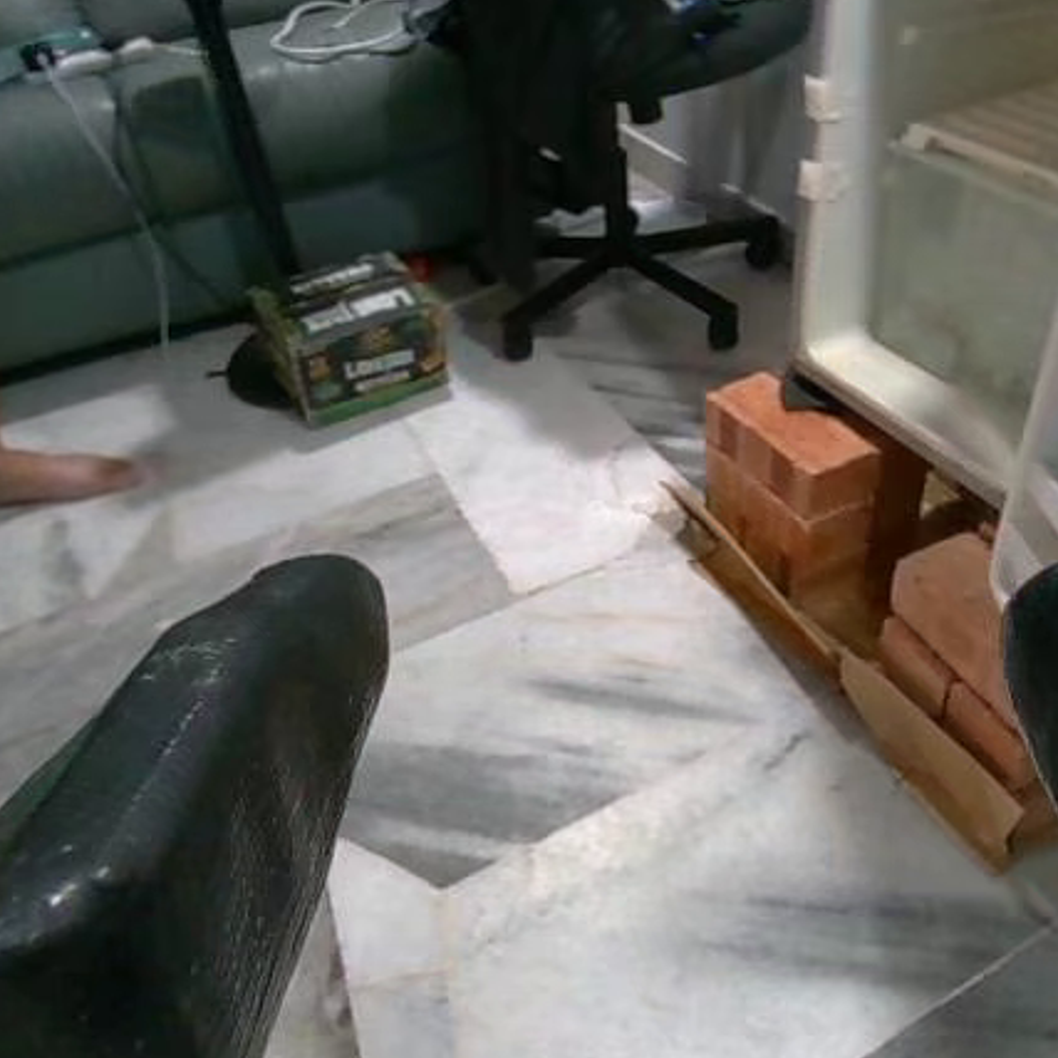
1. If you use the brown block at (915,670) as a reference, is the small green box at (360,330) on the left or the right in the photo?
left
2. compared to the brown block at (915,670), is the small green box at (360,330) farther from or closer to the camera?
farther
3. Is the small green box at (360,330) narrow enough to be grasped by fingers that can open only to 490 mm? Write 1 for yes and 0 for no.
1
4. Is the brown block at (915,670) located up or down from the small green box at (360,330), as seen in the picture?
down
